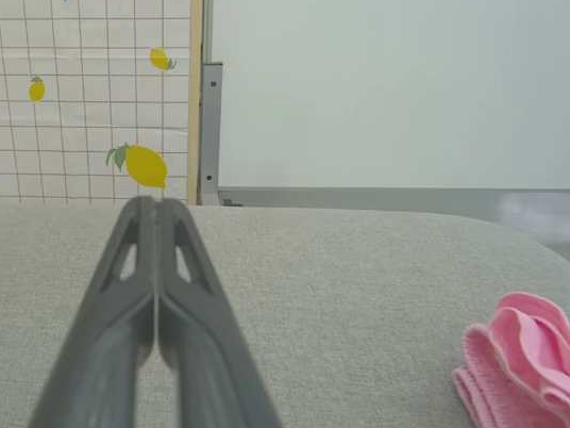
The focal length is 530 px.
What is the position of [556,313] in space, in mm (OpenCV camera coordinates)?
(129, 47, 307)

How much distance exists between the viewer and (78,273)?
1.244 feet

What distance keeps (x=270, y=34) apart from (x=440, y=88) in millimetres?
361

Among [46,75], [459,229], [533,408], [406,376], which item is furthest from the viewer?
[46,75]

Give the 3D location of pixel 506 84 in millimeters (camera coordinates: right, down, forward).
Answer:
(428, -261, 1174)

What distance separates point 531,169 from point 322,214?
87.7 cm

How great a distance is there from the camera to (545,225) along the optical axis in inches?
51.55

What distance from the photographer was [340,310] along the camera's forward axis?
0.389 meters

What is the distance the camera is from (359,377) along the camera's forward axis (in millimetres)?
337

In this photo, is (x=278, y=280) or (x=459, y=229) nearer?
(x=278, y=280)

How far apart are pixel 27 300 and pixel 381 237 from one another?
30.6cm

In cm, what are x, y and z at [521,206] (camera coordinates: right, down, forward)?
(51.1, -2.4, 135.7)

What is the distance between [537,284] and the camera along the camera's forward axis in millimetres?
477

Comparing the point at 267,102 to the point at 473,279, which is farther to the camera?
the point at 267,102

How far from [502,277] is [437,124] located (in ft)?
2.501

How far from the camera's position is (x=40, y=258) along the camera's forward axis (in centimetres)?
39.3

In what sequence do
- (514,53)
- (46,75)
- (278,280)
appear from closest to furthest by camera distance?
(278,280), (46,75), (514,53)

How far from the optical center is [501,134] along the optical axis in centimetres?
122.5

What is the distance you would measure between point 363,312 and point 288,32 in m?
0.772

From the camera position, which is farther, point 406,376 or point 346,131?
point 346,131

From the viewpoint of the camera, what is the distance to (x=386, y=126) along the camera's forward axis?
1.171m

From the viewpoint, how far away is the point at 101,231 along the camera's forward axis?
1.466ft

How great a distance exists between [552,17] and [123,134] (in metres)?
0.839
